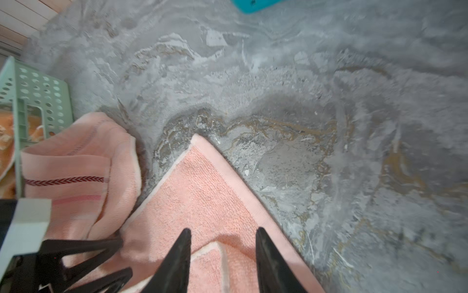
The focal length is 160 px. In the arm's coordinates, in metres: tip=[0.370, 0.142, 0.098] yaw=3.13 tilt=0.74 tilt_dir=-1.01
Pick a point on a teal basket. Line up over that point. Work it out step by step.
Teal basket: pixel (33, 93)
Going straight down, the gripper lands at: (255, 206)
Gap right in the image ≈ -0.381 m
Gap up in the image ≈ 0.162 m
Image right, in the arm's axes = (cos(yaw), sin(yaw)) = (cos(3.13), sin(3.13)) = (-1.000, 0.012)
Image up, in the arm's axes = (-sin(yaw), cos(yaw)) = (-0.012, -1.000)
Move = gap right × image right + gap up × image up = -0.381 × (-1.000, 0.012) + 0.162 × (-0.012, -1.000) = (0.379, -0.167) m
Goal = tip + move = (0.370, 0.142) + (0.379, -0.167) = (0.749, -0.025) m
Length of the move = √(0.379² + (-0.167)²) = 0.414 m
Lined up before moving (within 0.02 m)? 0.414 ≥ 0.02, so no
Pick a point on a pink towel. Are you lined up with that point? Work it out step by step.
Pink towel: pixel (202, 198)
Going straight down, the gripper lands at: (255, 206)
Gap right in the image ≈ -0.065 m
Gap up in the image ≈ 0.002 m
Image right, in the arm's axes = (cos(yaw), sin(yaw)) = (cos(3.13), sin(3.13)) = (-1.000, 0.012)
Image up, in the arm's axes = (-sin(yaw), cos(yaw)) = (-0.012, -1.000)
Move = gap right × image right + gap up × image up = -0.065 × (-1.000, 0.012) + 0.002 × (-0.012, -1.000) = (0.065, -0.003) m
Goal = tip + move = (0.370, 0.142) + (0.065, -0.003) = (0.435, 0.139) m
Length of the move = √(0.065² + (-0.003)²) = 0.065 m
Lined up (within 0.02 m)? 0.065 ≥ 0.02, so no
